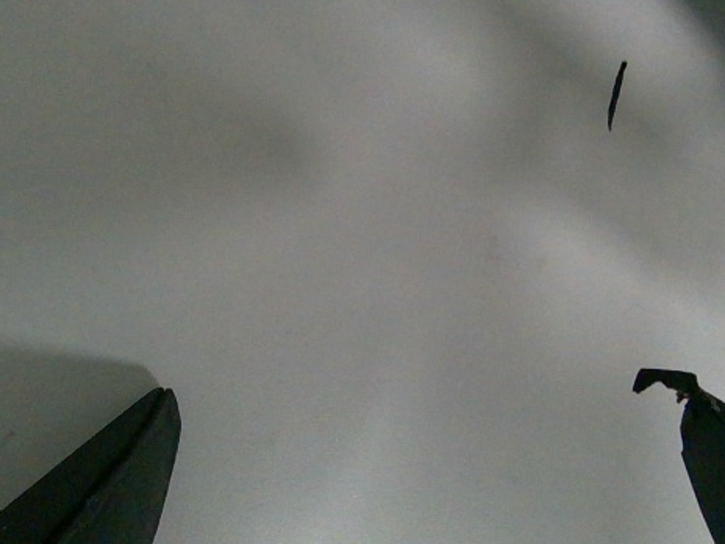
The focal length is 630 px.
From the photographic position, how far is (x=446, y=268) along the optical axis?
0.144m

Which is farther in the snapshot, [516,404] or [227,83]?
[516,404]

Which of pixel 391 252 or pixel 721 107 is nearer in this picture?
pixel 391 252

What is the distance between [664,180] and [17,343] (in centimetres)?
20.0

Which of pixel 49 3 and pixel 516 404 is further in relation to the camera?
pixel 516 404

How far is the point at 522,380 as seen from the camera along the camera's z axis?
0.534ft

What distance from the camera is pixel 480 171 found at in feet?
0.496

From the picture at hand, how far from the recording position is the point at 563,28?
17.2 centimetres

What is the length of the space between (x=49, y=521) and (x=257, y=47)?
0.083 meters

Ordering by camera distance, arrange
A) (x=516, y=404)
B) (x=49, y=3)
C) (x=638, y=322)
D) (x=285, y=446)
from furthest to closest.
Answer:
(x=638, y=322) > (x=516, y=404) > (x=285, y=446) > (x=49, y=3)

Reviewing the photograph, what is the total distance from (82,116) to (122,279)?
26mm

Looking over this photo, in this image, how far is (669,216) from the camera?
0.704 feet

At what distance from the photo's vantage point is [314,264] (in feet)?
0.399

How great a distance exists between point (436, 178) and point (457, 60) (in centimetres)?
2.9

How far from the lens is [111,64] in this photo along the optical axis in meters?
0.099

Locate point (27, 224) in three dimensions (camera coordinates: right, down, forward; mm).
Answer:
(-50, -7, 92)

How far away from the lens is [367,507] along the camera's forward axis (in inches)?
5.12

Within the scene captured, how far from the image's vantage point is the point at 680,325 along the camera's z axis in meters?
0.221

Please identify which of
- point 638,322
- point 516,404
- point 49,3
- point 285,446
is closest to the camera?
point 49,3

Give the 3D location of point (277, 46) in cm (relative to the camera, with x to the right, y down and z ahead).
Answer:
(-1.6, -4.2, 11.6)

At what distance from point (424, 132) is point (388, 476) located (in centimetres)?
7.5

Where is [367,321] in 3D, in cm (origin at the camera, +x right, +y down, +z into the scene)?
(0.1, 1.0, 13.0)
